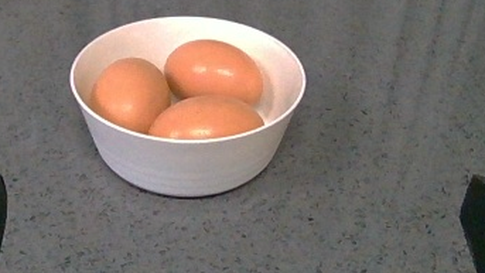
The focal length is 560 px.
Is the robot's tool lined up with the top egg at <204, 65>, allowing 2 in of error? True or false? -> False
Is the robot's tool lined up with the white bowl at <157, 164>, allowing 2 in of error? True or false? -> False
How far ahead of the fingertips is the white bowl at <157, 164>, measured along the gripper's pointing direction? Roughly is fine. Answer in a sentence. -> The gripper's remaining advance to be level with the white bowl at <157, 164> is 5 in.
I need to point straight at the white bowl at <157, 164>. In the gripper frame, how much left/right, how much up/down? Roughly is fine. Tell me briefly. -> Go 1 in left and 4 in down.
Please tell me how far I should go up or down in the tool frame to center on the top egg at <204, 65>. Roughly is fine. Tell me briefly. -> Shift 3 in down.
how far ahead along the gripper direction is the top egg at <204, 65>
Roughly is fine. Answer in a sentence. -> The along-axis distance from the fingertips to the top egg at <204, 65> works out to 7 in.
